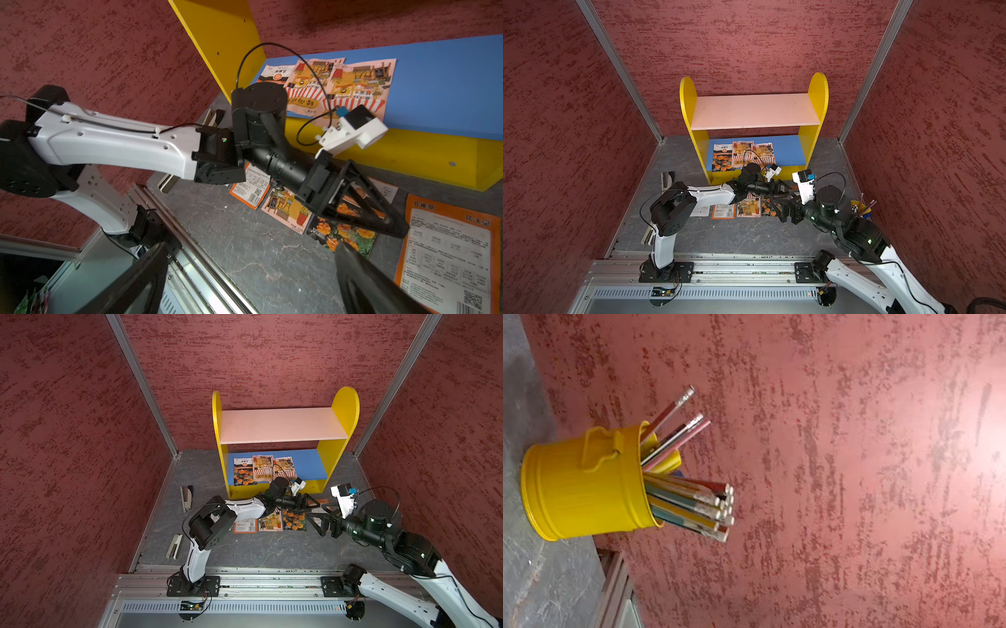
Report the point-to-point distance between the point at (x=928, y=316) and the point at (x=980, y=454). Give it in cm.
15.9 centimetres
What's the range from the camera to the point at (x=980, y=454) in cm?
54.2 centimetres
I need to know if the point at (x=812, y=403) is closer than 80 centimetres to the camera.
yep
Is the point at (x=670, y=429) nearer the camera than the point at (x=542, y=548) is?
nope
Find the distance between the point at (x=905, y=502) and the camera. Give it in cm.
56.1 centimetres
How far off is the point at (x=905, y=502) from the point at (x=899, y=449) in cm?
6.9 centimetres
